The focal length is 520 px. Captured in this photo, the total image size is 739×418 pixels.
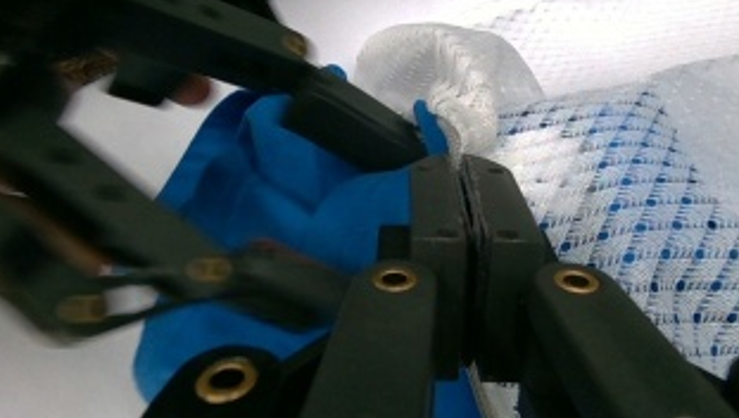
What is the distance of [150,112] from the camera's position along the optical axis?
0.862 feet

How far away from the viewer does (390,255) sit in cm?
8.7

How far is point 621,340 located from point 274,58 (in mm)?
110

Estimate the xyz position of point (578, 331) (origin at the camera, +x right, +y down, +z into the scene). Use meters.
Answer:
(0.025, 0.015, 0.061)

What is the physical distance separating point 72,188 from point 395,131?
0.086 m

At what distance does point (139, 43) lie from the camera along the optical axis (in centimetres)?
12.6

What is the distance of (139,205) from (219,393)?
0.060 metres

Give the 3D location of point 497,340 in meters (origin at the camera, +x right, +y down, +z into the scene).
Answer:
(0.020, 0.020, 0.080)

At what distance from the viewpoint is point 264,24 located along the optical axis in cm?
13.8

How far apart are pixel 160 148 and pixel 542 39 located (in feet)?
0.647

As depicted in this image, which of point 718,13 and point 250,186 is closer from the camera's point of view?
point 250,186

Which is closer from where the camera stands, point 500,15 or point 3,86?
point 3,86

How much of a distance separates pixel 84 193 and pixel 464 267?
0.230 ft

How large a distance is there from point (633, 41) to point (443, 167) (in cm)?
20.4

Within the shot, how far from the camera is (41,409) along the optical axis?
0.646 ft

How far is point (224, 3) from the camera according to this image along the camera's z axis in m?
0.133

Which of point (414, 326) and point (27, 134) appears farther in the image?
point (27, 134)

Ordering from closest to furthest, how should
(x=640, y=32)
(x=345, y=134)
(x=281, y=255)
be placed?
(x=281, y=255), (x=345, y=134), (x=640, y=32)

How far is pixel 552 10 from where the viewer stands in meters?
0.265

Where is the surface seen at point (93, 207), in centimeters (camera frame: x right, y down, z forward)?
(-5.0, 0.0, 9.9)

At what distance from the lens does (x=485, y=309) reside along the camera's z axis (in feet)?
0.262

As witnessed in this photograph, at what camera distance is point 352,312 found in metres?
0.067

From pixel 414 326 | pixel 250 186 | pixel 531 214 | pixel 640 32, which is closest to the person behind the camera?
pixel 414 326
